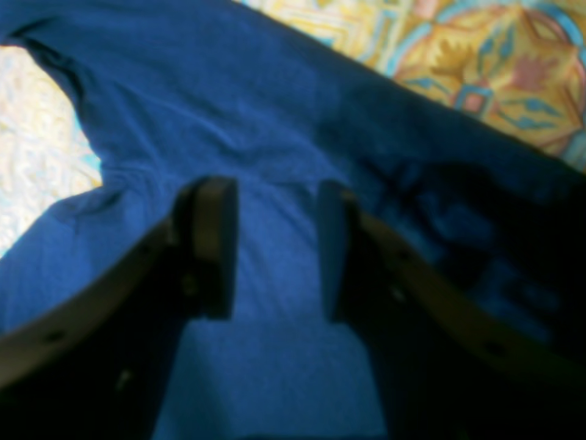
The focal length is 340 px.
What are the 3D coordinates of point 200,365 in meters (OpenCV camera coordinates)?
(-0.075, 0.118, 0.266)

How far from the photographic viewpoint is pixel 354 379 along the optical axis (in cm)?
20.9

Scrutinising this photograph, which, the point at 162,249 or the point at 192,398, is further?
the point at 192,398

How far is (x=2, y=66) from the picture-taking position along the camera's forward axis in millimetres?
363

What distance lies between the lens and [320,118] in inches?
7.47

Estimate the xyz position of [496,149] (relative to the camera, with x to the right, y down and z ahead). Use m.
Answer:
(0.091, -0.032, 0.156)

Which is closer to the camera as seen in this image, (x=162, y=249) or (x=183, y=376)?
(x=162, y=249)

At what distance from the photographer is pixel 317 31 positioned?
0.610ft

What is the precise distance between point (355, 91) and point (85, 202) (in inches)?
10.69

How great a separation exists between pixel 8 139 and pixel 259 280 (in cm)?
37.8

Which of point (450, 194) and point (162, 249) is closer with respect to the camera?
point (162, 249)

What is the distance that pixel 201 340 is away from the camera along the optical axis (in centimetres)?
26.2

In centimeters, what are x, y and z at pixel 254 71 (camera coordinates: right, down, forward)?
(-2.4, -9.2, 20.5)

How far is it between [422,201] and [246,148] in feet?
0.364

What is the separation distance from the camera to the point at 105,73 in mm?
266

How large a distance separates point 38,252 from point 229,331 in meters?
0.270

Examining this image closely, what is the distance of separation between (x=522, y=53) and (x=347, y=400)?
20.5 centimetres

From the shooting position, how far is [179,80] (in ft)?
0.760

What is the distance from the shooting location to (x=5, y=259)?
0.401 m

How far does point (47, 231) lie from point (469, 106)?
15.73 inches

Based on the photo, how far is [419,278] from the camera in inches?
2.86

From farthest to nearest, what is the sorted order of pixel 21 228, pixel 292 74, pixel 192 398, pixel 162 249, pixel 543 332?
pixel 21 228
pixel 192 398
pixel 292 74
pixel 543 332
pixel 162 249

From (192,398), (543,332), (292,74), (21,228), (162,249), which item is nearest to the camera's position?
(162,249)
